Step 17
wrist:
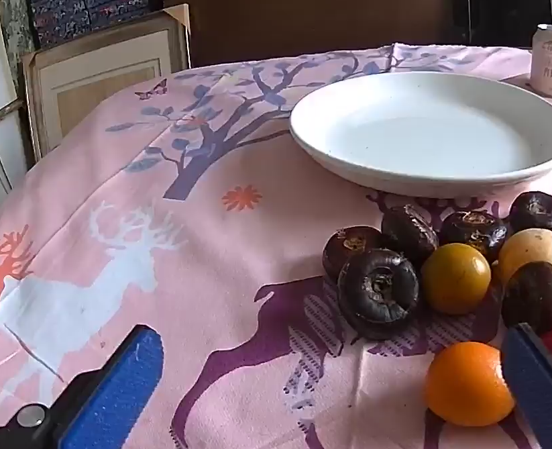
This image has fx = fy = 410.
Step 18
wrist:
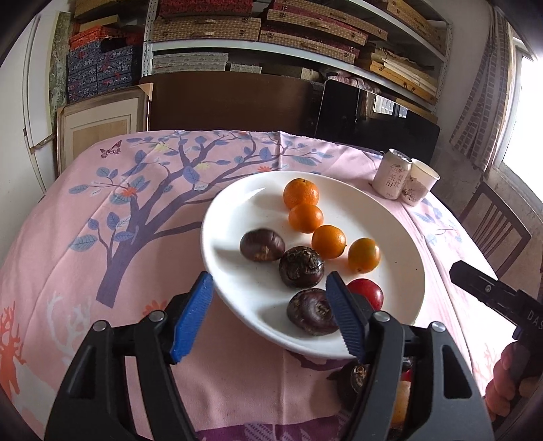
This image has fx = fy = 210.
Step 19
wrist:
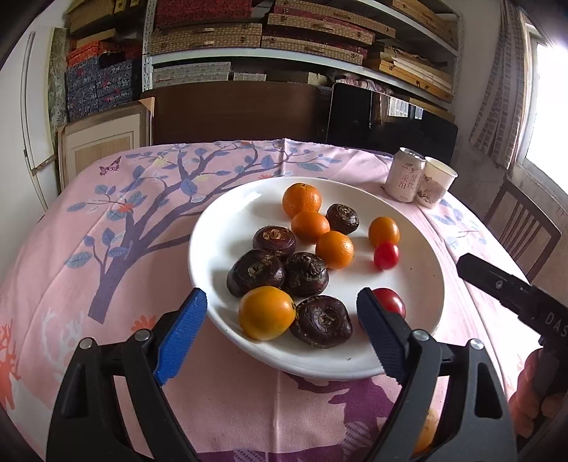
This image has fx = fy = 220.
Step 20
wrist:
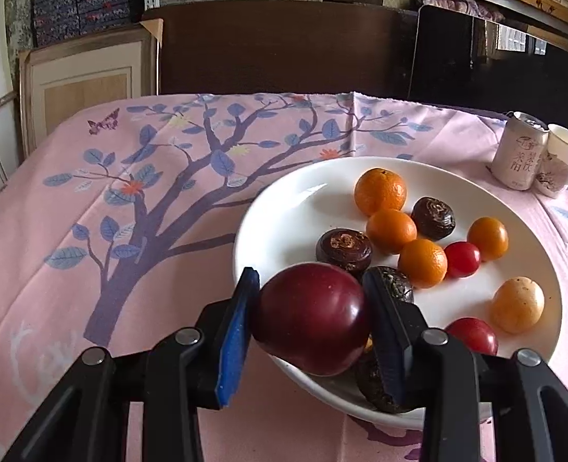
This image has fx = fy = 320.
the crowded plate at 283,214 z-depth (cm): 26.1
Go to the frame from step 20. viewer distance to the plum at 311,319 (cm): 9.5
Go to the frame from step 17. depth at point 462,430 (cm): 14.9
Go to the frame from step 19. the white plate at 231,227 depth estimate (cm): 23.0
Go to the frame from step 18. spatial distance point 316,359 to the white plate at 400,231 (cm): 20.2
